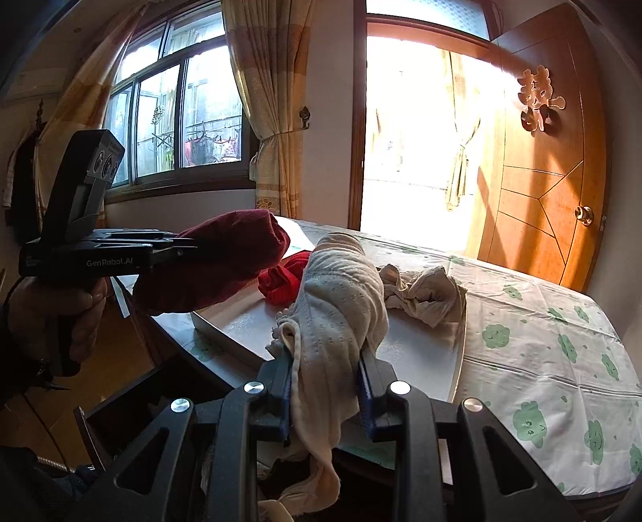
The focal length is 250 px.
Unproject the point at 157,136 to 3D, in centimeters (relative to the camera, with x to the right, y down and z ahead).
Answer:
(-122.7, -104.3, 129.8)

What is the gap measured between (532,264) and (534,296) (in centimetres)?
60.9

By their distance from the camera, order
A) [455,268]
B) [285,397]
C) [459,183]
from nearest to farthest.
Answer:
[285,397] → [455,268] → [459,183]

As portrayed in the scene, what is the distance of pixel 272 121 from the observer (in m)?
1.012

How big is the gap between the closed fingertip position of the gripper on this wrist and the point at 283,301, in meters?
0.204

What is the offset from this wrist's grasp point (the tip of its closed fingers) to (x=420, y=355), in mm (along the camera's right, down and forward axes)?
(102, 46, 113)

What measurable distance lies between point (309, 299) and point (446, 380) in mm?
184

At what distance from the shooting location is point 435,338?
26.8 cm

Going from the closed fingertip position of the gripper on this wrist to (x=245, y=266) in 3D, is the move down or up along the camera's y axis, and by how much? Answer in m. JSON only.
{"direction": "up", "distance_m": 0.046}

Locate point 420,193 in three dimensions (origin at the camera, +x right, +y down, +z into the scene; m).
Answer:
(1.045, -0.914, 2.437)

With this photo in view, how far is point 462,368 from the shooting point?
0.749 ft

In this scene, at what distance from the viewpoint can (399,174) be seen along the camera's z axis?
241.5 cm

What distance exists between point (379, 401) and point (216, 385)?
0.200 meters

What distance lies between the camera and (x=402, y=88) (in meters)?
1.932

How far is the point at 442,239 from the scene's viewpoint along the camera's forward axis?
2.564m

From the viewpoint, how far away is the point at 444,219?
2482 mm

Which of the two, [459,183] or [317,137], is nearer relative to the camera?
[317,137]

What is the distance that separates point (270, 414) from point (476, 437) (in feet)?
0.183

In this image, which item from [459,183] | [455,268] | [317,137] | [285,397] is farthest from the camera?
[459,183]

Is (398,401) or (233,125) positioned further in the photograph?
(233,125)

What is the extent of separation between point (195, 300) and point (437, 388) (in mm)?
230

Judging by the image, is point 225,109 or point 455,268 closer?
point 455,268

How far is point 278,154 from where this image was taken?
107.6 centimetres

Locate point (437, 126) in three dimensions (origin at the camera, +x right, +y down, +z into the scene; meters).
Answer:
(1.206, -1.606, 2.071)

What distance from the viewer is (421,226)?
2556 millimetres

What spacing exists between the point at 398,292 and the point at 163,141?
6.228 feet

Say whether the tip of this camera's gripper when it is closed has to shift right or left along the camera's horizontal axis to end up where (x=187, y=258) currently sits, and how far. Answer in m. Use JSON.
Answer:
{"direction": "left", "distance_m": 0.112}
